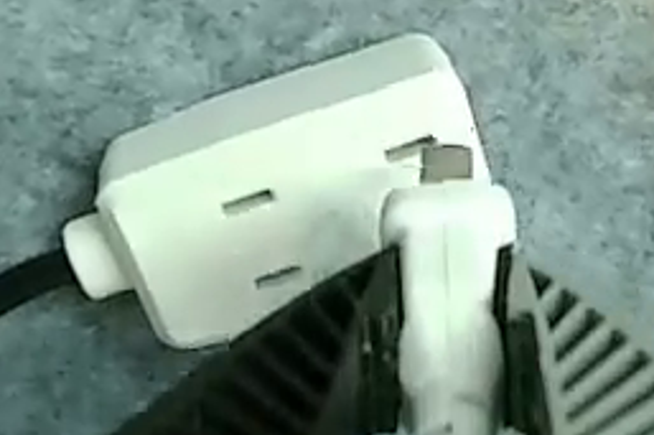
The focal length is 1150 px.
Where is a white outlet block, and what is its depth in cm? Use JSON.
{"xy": [237, 202], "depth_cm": 15.2}
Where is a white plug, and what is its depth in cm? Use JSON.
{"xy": [449, 227], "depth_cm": 12.8}
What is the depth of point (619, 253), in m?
0.192
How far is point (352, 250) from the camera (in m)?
0.158
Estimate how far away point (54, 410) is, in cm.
16.9
